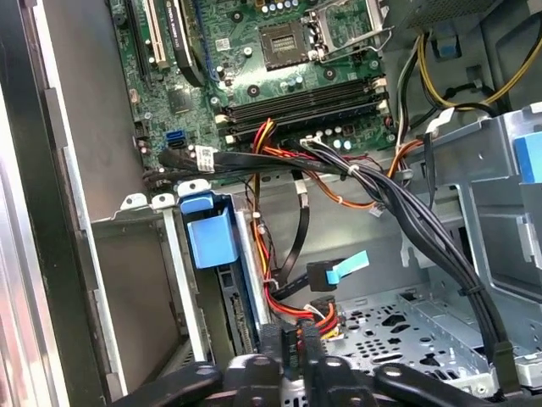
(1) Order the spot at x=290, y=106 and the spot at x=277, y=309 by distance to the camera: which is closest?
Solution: spot at x=277, y=309
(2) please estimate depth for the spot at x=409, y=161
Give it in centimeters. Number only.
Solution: 29.3
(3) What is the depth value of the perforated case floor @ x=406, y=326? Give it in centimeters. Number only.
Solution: 27.0
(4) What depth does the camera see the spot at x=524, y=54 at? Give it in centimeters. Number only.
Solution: 28.5
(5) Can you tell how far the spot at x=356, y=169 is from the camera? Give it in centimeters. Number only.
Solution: 25.3
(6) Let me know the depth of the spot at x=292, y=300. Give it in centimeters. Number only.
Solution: 33.7
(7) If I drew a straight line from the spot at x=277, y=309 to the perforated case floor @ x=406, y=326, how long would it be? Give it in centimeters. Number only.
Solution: 11.3
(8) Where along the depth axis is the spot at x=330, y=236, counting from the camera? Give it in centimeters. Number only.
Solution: 33.7
